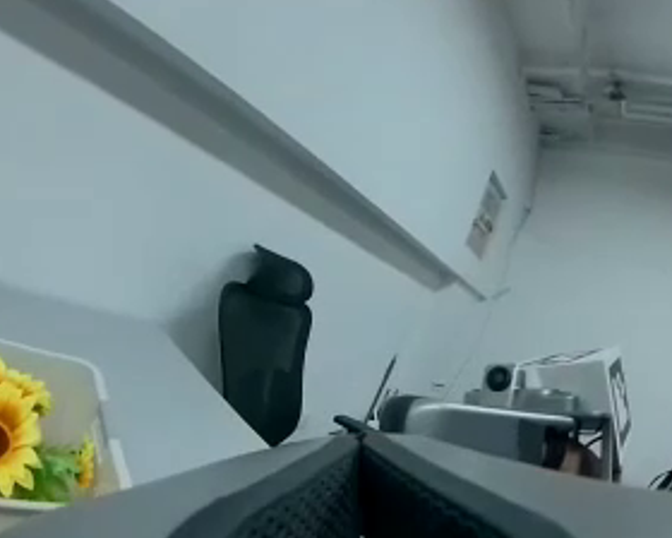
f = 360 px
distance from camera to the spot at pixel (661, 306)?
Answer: The spot at pixel (661, 306) sits about 1.95 metres away.
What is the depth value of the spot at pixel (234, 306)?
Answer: Maybe 1.08 metres.
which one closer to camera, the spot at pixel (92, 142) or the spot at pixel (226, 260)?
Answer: The spot at pixel (92, 142) is the nearer one.
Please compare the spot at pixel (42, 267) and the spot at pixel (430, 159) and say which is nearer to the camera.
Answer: The nearer one is the spot at pixel (42, 267).
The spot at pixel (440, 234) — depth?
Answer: 1.89 metres from the camera.
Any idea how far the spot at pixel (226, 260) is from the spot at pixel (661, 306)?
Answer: 2.70 metres or so.
